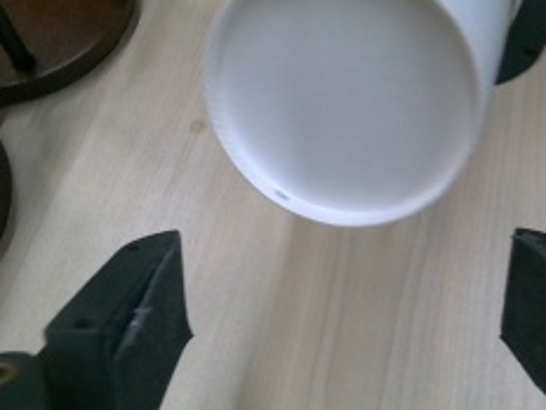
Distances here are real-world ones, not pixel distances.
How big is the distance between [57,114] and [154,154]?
40mm

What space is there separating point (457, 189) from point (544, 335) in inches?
4.81

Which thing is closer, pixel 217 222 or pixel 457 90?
pixel 457 90

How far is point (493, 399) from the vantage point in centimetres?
16.5

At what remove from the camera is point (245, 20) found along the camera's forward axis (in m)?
0.095

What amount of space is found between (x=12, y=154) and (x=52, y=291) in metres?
0.055

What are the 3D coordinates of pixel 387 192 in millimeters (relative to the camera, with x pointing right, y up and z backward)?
(24, 3, -105)

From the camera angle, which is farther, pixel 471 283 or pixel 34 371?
pixel 471 283

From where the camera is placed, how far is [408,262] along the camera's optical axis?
18.3 cm

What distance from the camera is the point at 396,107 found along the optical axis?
9.5 centimetres

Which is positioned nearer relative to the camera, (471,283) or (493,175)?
(471,283)

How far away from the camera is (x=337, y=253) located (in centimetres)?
18.3

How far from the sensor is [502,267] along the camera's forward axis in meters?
0.186

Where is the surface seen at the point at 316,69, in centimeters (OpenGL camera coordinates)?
(0.8, 2.5, -9.6)

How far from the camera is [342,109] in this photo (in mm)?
100

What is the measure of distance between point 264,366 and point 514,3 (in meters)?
0.124

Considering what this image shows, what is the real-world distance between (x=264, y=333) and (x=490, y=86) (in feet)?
0.358

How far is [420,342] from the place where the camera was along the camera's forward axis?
17.1 centimetres

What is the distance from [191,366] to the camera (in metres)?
0.163

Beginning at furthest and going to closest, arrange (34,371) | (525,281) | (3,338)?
(3,338), (525,281), (34,371)

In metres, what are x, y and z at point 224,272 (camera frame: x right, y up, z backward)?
(-0.016, -0.023, -0.177)

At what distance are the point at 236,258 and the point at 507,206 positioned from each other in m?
0.108

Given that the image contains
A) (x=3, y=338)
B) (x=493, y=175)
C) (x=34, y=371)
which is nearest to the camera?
(x=34, y=371)
